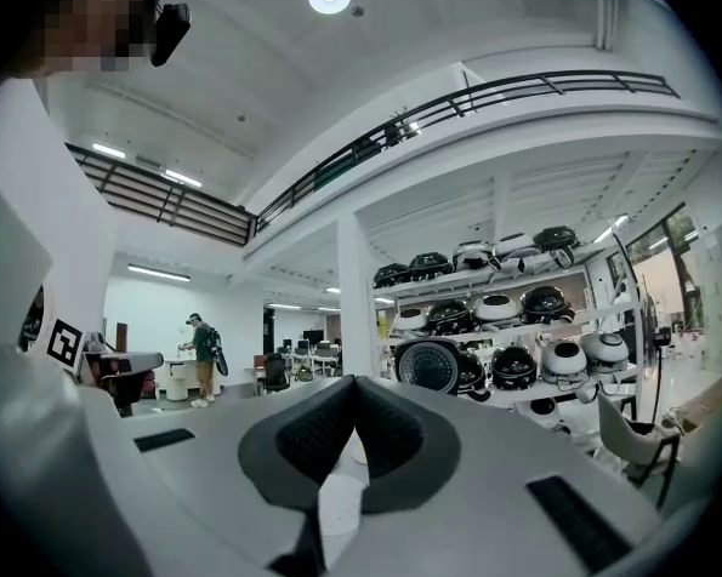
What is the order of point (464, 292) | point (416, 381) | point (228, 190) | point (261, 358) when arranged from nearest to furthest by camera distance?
point (416, 381)
point (464, 292)
point (261, 358)
point (228, 190)

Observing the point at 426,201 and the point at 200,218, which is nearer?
the point at 426,201

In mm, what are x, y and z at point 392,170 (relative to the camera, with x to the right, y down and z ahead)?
(298, -1099, 1524)

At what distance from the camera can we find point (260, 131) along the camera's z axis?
338.9 cm

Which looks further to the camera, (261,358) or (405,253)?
(261,358)

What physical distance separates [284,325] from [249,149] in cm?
582.8

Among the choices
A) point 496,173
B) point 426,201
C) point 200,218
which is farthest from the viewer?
point 200,218

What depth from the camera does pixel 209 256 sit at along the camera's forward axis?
104.76 inches

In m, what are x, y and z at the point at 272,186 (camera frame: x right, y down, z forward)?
(-2.310, -2.705, 4.157)

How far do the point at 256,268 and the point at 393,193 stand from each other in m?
2.612

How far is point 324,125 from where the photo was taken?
2.807 meters

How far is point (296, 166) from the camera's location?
373.2cm

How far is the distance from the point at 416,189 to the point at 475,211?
1270 mm

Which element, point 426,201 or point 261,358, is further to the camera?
point 261,358

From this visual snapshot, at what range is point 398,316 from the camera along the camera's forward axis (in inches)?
59.60

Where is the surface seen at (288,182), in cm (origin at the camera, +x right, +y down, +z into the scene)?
(-185.1, -273.3, 412.4)

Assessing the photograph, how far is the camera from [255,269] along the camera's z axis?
2.971 m

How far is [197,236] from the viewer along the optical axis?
8.019 ft

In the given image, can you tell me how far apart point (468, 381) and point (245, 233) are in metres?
4.189

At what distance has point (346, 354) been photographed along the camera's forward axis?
151.0 cm

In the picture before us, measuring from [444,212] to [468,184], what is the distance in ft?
1.759

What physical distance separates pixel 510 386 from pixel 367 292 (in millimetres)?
1306

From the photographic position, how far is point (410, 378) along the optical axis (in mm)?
718
